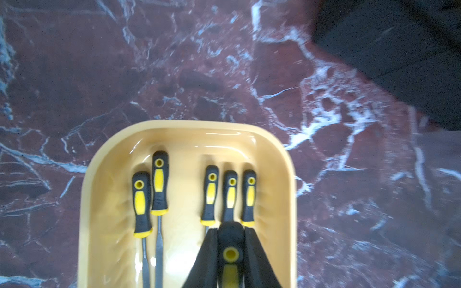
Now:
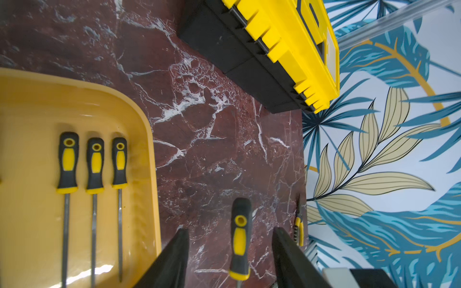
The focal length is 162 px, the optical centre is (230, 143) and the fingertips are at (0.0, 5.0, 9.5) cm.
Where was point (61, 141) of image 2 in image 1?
[206, 175]
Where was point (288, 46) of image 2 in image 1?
out of view
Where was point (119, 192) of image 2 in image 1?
[247, 229]
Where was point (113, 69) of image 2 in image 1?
[247, 95]
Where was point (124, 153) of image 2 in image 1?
[254, 188]
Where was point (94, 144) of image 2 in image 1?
[230, 178]
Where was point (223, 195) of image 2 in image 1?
[356, 249]
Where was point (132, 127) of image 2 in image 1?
[264, 160]
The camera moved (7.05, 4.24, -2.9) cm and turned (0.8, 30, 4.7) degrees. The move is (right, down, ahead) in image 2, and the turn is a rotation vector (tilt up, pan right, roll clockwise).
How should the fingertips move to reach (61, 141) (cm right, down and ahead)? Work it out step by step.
Same point in image 1: (206, 175)
Lens distortion: small
Corrected for the turn = (206, 175) rotated by (-0.8, -30, -4.7) degrees = (105, 192)
Disparity in y = 192 − 141 = 51 px
Pixels from centre = 192 − 143 = 49 px
Depth = (focal length × move down − pixels from centre × move ahead) / disparity = (162 × 4.24 − 49 × (-2.9)) / 51 = (686.88 − (-142.1)) / 51 = 828.98 / 51 = 16.3 cm
Right of the camera = (x − centre x) × depth / focal length = (61 − 230) × 16.3 / 162 = -17.0 cm
Down from the camera = (y − centre y) × depth / focal length = (141 − 143) × 16.3 / 162 = -0.2 cm
From the fingertips = (right, down, depth) − fingertips = (-17.0, -0.2, 16.3) − (0.0, 5.0, 9.5) = (-17.0, -5.2, 6.8) cm
Between the fingers? no
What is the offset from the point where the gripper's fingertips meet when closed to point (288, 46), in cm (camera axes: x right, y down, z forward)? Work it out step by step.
Same point in image 1: out of view, so can't triangulate
Estimated depth ≈ 25.5 cm
Right of the camera ≈ 9.3 cm
Down from the camera ≈ -14.3 cm
From the fingertips = (right, down, depth) − fingertips = (9.3, -14.3, 25.5) − (0.0, 5.0, 9.5) = (9.3, -19.3, 16.0) cm
Between the fingers? no
